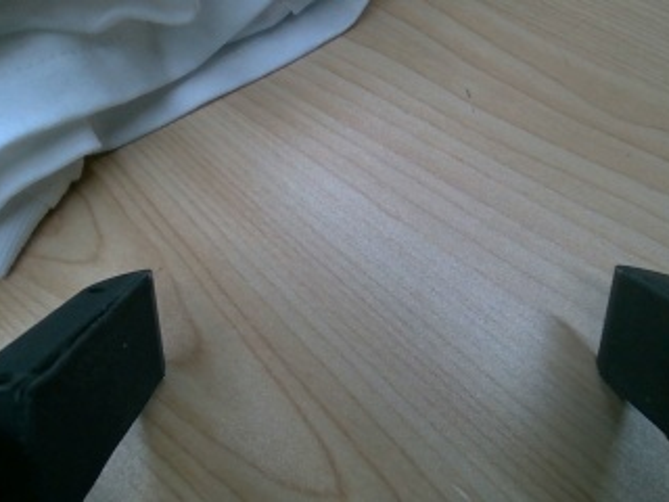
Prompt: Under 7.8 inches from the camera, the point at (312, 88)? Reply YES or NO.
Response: YES

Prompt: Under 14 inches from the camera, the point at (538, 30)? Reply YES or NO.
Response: YES

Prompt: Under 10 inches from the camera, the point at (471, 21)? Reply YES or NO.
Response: YES

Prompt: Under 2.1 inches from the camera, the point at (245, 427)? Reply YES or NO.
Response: NO

